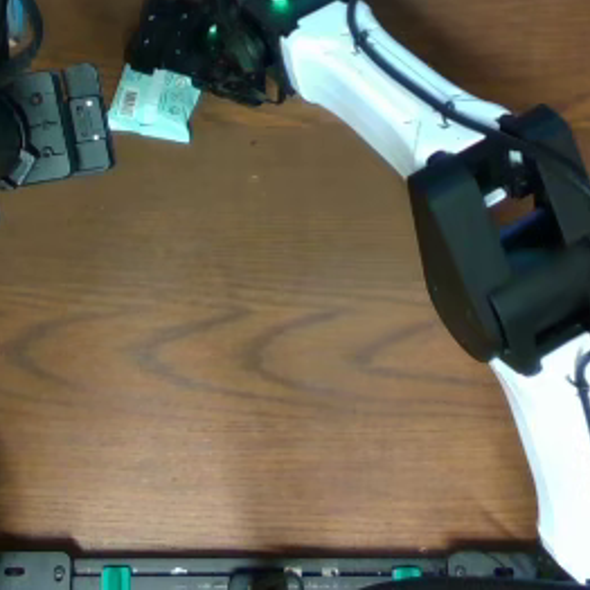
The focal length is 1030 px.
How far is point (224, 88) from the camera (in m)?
0.89
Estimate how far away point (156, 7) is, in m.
0.88
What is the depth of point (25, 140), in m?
0.60
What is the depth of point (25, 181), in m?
0.61
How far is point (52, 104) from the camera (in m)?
0.60
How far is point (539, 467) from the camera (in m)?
0.66
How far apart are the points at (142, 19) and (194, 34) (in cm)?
4.8
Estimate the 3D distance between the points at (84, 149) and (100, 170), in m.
0.02
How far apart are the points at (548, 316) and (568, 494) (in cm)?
13.9
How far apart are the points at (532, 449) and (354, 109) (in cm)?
24.3
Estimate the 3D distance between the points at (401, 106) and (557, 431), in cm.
21.5
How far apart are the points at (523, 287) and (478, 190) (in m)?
0.07
